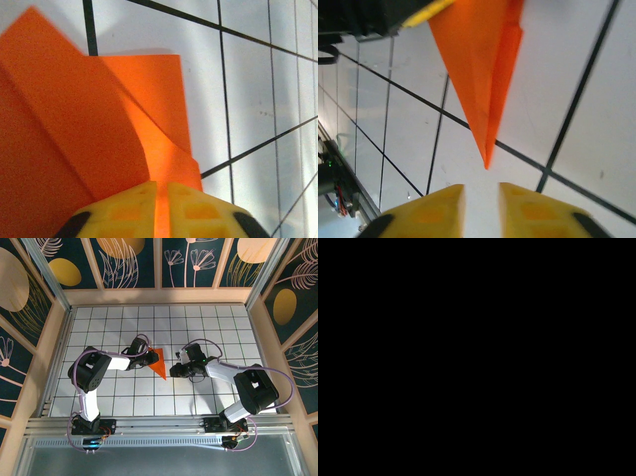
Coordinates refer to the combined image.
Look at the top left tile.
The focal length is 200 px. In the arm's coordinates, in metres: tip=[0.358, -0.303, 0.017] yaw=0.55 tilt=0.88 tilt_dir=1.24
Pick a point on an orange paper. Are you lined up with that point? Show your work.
Orange paper: at (99, 124)
Going straight down, the gripper lands at: (151, 188)
Offset right in the image: about -0.029 m
Offset up in the image: about 0.032 m
Image right, in the arm's axes = (cos(yaw), sin(yaw)) = (cos(0.55), sin(0.55)) = (0.853, 0.523)
Image up, in the arm's axes = (-sin(yaw), cos(yaw)) = (-0.523, 0.853)
Move = offset right * image right + offset up * image up = -0.029 * (0.853, 0.523) + 0.032 * (-0.523, 0.853) = (-0.041, 0.012) m
Target = tip + move = (0.358, -0.303) + (-0.041, 0.012) = (0.317, -0.291) m
Length of the move = sqrt((-0.041)^2 + 0.012^2) = 0.043 m
Lined up (within 0.02 m)? 0.043 >= 0.02, so no
